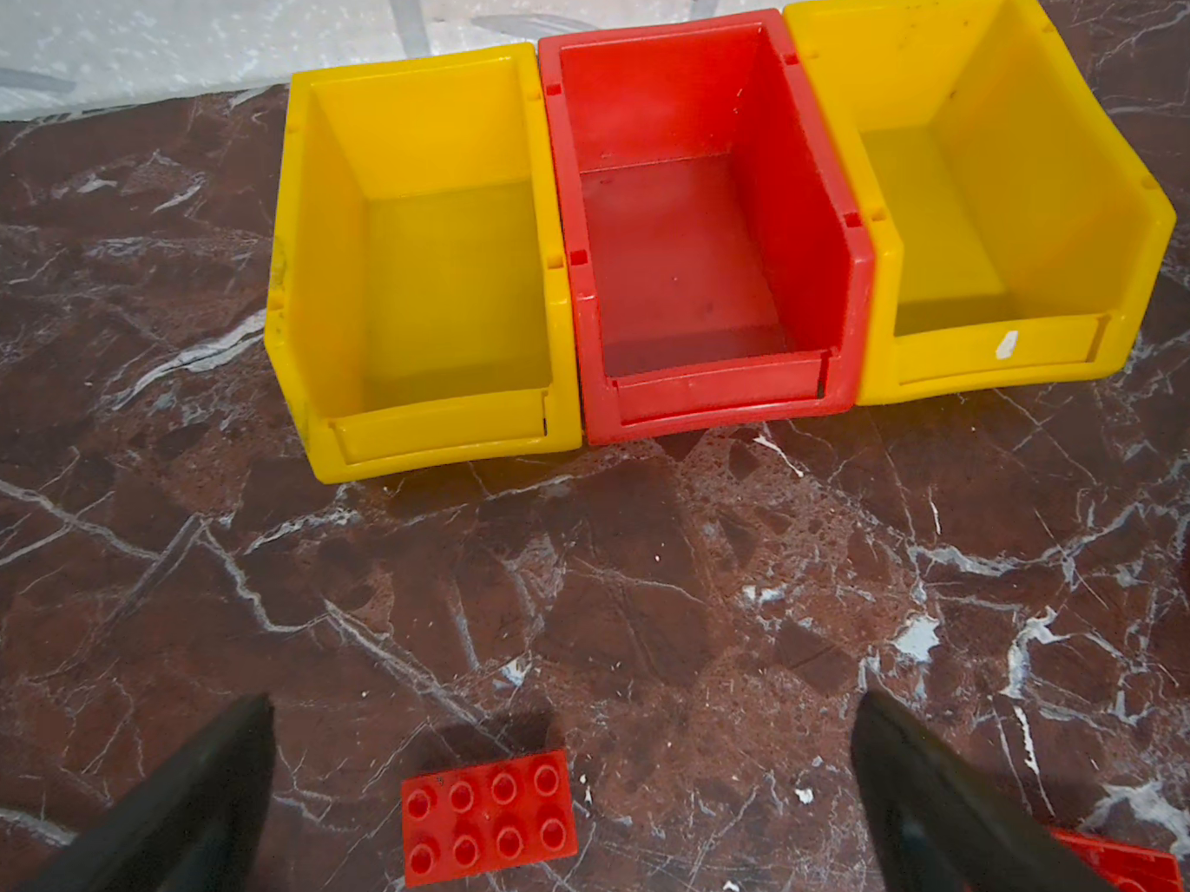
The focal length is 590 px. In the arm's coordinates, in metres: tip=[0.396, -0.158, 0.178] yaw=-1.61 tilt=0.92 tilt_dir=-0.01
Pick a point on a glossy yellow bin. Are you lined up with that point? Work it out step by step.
Glossy yellow bin: pixel (1013, 206)
Going straight down, the gripper lands at: (572, 714)
Offset right in the image ≈ 0.228 m
Offset up in the image ≈ 0.215 m
Image right, in the arm's axes = (cos(yaw), sin(yaw)) = (cos(-1.61), sin(-1.61)) = (-0.039, -0.999)
Image up, in the arm's axes = (-sin(yaw), cos(yaw)) = (0.999, -0.039)
Move = offset right × image right + offset up × image up = 0.228 × (-0.039, -0.999) + 0.215 × (0.999, -0.039) = (0.206, -0.236) m
New position = tip + move = (0.396, -0.158) + (0.206, -0.236) = (0.602, -0.394) m
Length of the move = √(0.206² + (-0.236)²) = 0.313 m
Lined up (within 0.02 m)? 0.313 ≥ 0.02, so no
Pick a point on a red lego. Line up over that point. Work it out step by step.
Red lego: pixel (487, 817)
Going straight down, the gripper lands at: (572, 714)
Offset right in the image ≈ -0.032 m
Offset up in the image ≈ -0.031 m
Image right, in the arm's axes = (cos(yaw), sin(yaw)) = (cos(-1.61), sin(-1.61)) = (-0.039, -0.999)
Image up, in the arm's axes = (-sin(yaw), cos(yaw)) = (0.999, -0.039)
Move = offset right × image right + offset up × image up = -0.032 × (-0.039, -0.999) + (-0.031) × (0.999, -0.039) = (-0.030, 0.033) m
New position = tip + move = (0.396, -0.158) + (-0.030, 0.033) = (0.366, -0.125) m
Length of the move = √((-0.030)² + 0.033²) = 0.045 m
Already lined up (within 0.02 m)? 0.045 ≥ 0.02, so no
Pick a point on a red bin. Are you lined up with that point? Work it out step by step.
Red bin: pixel (718, 245)
Going straight down, the gripper lands at: (572, 714)
Offset right in the image ≈ 0.085 m
Offset up in the image ≈ 0.217 m
Image right, in the arm's axes = (cos(yaw), sin(yaw)) = (cos(-1.61), sin(-1.61)) = (-0.039, -0.999)
Image up, in the arm's axes = (-sin(yaw), cos(yaw)) = (0.999, -0.039)
Move = offset right × image right + offset up × image up = 0.085 × (-0.039, -0.999) + 0.217 × (0.999, -0.039) = (0.213, -0.093) m
New position = tip + move = (0.396, -0.158) + (0.213, -0.093) = (0.609, -0.251) m
Length of the move = √(0.213² + (-0.093)²) = 0.232 m
Lined up (within 0.02 m)? 0.232 ≥ 0.02, so no
